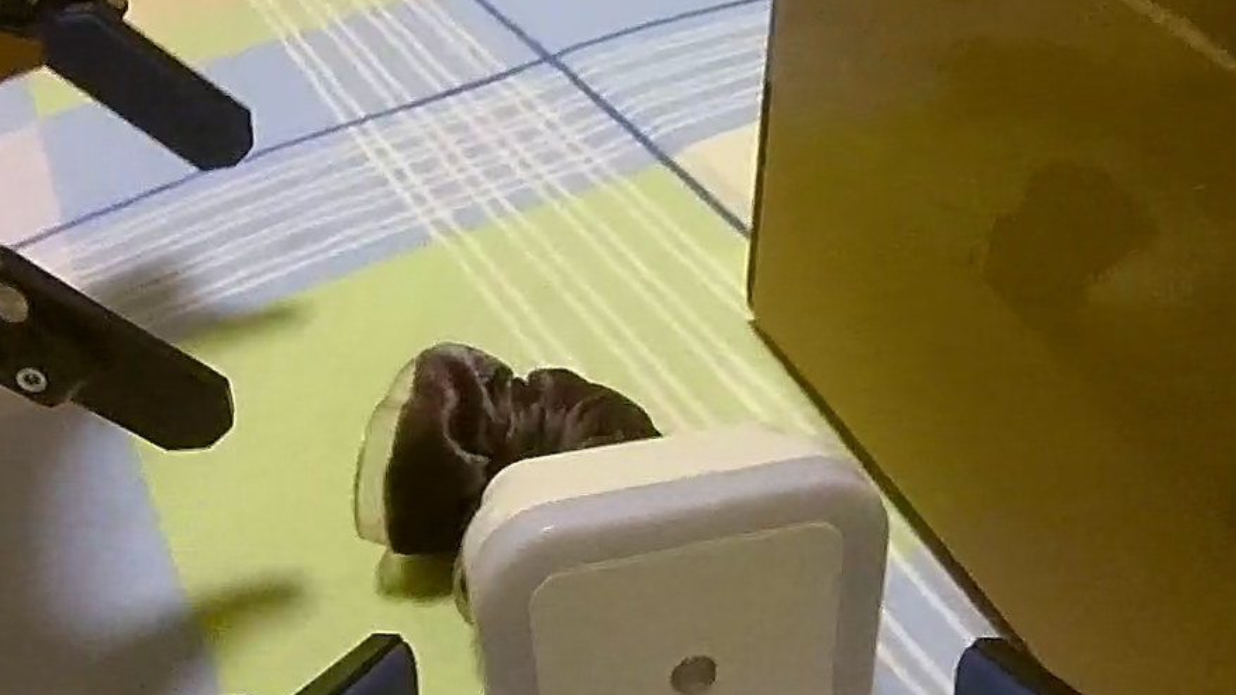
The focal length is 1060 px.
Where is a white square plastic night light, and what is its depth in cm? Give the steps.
Pixel: (675, 605)
Edges: (483, 662), (882, 583)
Size in pixels = sqrt((882 - 483)^2 + (662 - 583)^2) = 407 px
Real size ≈ 6.0 cm
Distance = focal length * real size / size in pixels = 1060 * 6.0 / 407 = 15.6 cm
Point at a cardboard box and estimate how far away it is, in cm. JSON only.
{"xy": [1207, 231], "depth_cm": 12.2}
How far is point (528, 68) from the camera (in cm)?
33.4
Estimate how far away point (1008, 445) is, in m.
0.177
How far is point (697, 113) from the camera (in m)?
0.317
